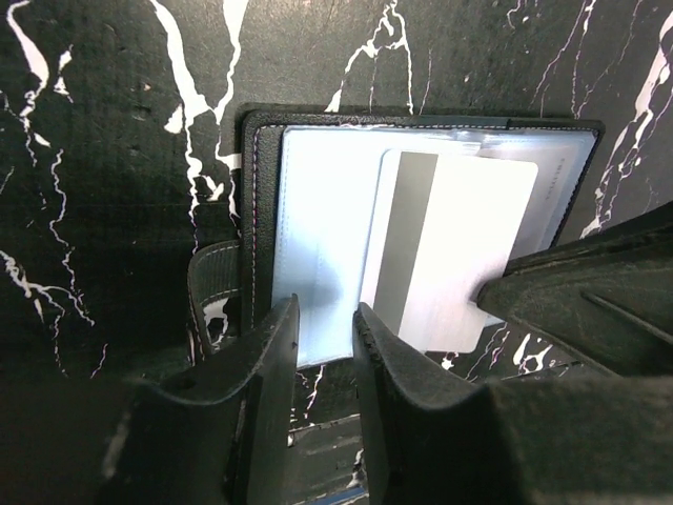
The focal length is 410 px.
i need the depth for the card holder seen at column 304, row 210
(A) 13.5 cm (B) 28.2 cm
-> (A)
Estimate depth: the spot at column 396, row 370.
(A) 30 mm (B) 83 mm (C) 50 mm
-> (B)
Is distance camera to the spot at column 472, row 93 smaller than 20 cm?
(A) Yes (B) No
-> (A)
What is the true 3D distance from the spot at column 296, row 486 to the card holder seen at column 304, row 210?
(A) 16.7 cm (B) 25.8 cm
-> (A)
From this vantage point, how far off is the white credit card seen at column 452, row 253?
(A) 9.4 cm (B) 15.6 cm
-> (B)
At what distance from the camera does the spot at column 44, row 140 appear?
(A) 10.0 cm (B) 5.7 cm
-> (A)
